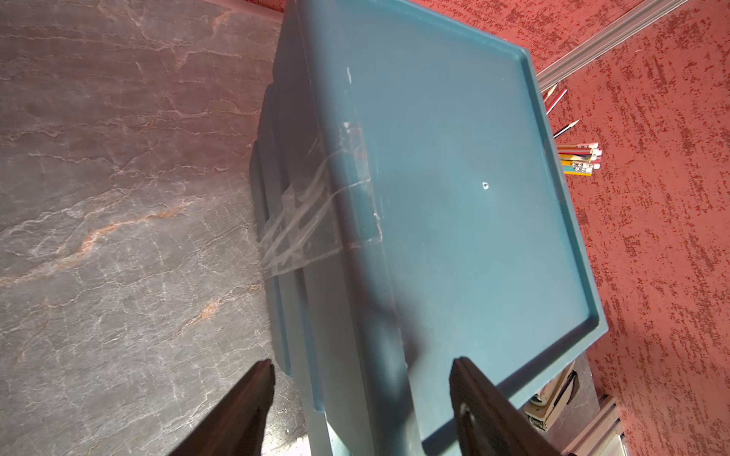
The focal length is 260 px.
Please tell me the depth of point (x=152, y=340) as seen from the camera. Give it in centimetres.
23.4 centimetres.

What depth would a depth sensor at the camera report for point (x=185, y=19) in centimetres?
30.2 centimetres.

40 centimetres — is point (x=529, y=40) closer than that to the camera? True or false?
False.

Which object lies further away from the lens, point (x=364, y=249) or point (x=165, y=185)?
Point (x=165, y=185).

depth of point (x=199, y=200)
Give it in centimetres.
27.3 centimetres.

What's the depth of point (x=343, y=382) in this frame in centimetres?
11.2 centimetres.

